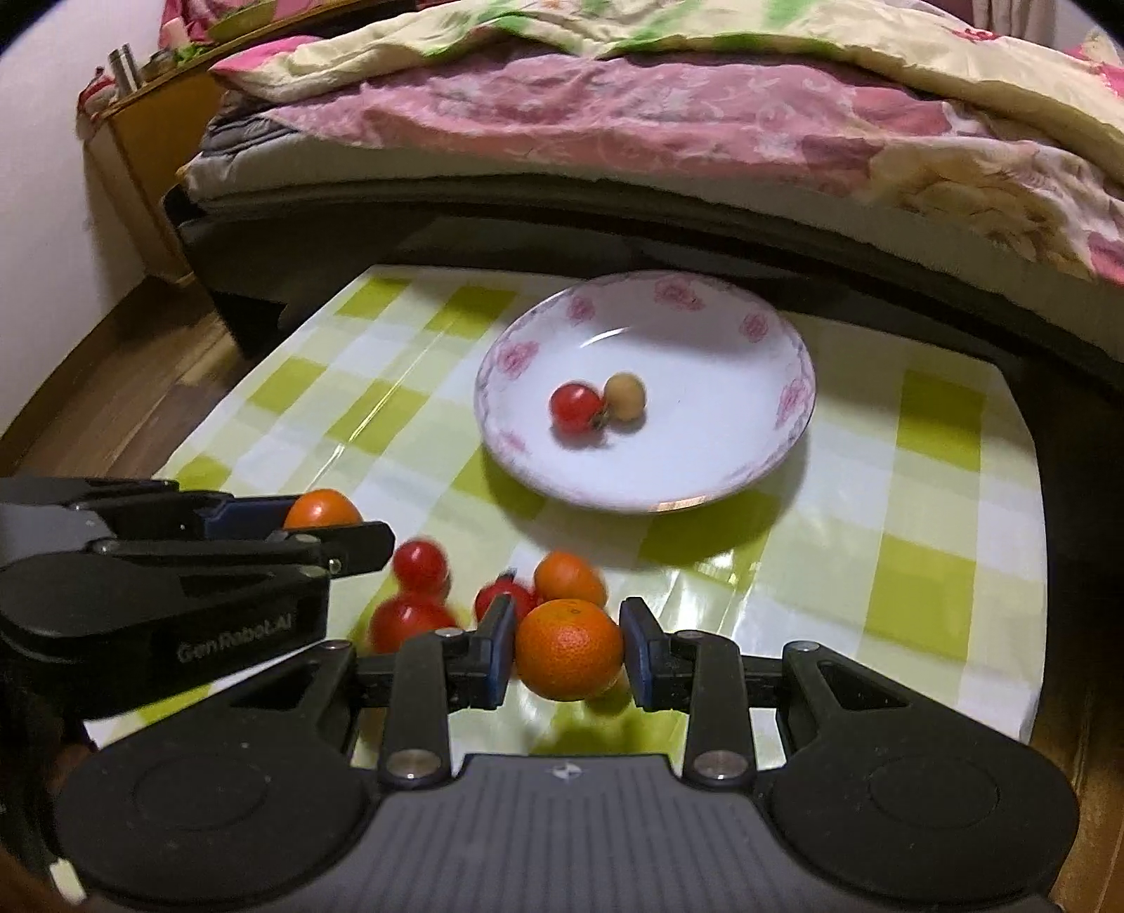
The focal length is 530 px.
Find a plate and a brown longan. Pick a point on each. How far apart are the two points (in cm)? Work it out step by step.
Plate: at (703, 338), depth ≈ 30.7 cm
Brown longan: at (626, 395), depth ≈ 27.1 cm
Offset across the image ≈ 6.9 cm
Depth offset = 30.7 − 27.1 = 3.6 cm
Total distance = √(offset across the image² + depth offset²) = √(6.9² + 3.6²) = 7.8 cm
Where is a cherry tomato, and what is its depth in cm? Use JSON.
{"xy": [577, 404], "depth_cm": 27.1}
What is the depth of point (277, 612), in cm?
9.5
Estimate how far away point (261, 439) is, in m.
0.34
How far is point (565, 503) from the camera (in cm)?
26.8
